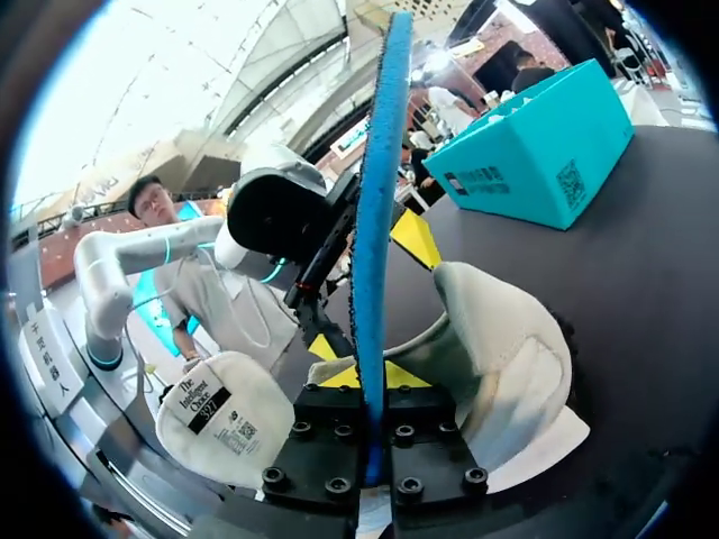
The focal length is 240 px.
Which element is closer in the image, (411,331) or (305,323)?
(305,323)

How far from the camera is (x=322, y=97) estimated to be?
504.7cm

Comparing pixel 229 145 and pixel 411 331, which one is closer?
pixel 411 331

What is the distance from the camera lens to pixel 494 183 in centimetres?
28.3

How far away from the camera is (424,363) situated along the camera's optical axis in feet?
0.399

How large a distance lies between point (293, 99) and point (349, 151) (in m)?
2.377

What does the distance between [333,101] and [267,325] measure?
689.0 cm

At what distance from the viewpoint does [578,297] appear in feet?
0.462

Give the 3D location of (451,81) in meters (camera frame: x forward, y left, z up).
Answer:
(4.459, -1.994, 5.188)

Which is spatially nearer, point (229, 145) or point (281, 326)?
point (281, 326)

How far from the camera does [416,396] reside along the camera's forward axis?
7.8 cm

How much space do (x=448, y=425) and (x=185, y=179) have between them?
635.3 centimetres

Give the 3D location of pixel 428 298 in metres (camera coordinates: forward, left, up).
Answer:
(0.335, -0.076, -0.031)

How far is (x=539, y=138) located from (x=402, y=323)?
294 mm

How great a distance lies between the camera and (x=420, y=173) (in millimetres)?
2522

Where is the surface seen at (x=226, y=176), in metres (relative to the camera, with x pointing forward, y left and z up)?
(5.100, 4.081, 2.717)

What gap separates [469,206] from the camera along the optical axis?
0.452 m

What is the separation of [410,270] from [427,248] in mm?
344

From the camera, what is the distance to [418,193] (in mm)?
2591

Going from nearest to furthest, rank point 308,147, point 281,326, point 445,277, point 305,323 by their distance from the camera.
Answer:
1. point 445,277
2. point 305,323
3. point 281,326
4. point 308,147

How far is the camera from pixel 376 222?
5.9cm

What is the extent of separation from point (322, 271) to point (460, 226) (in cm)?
33.6

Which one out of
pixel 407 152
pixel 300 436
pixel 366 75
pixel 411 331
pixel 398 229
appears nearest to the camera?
pixel 300 436
